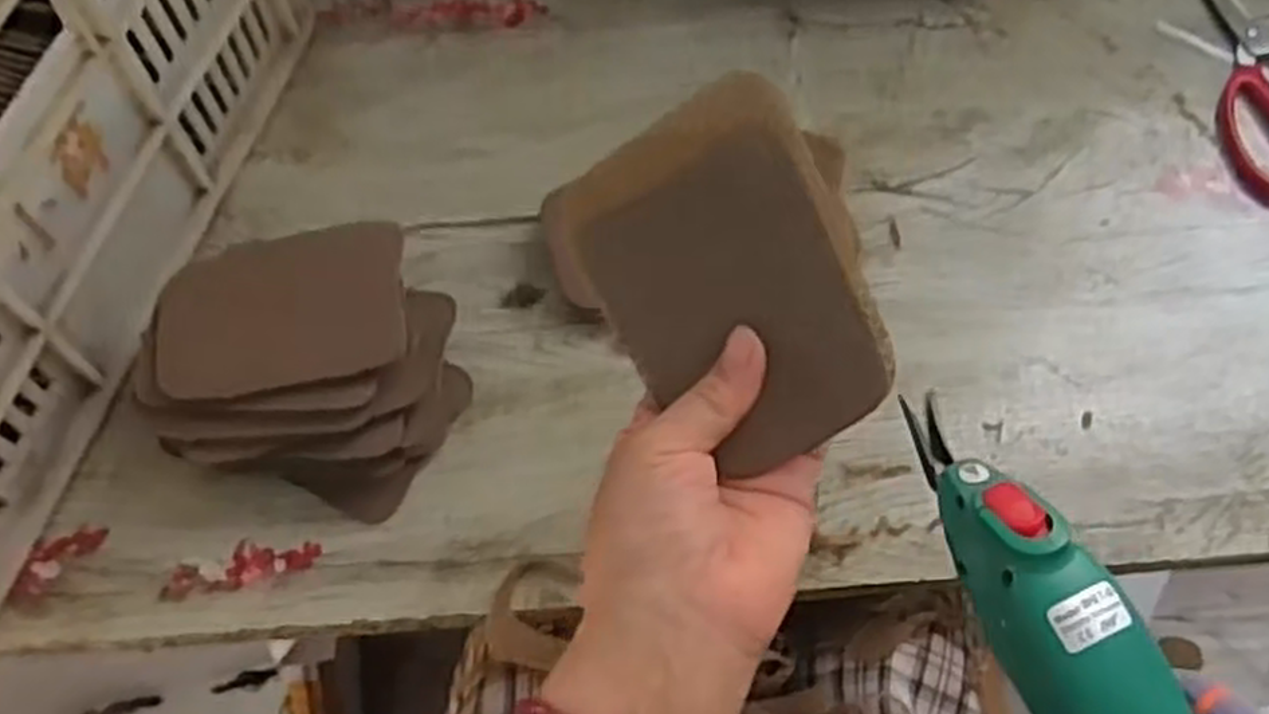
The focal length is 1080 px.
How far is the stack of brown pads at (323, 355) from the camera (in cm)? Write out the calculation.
Edges: (132, 382), (473, 382)
True size ≈ 15.6 cm
Size in the image = 473 − 132 = 341 px
Depth = focal length × true size / size in the image = 1080 × 15.6 / 341 = 49.4 cm
